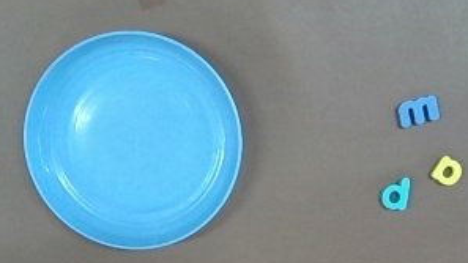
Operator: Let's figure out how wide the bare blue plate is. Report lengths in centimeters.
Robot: 19.8 cm
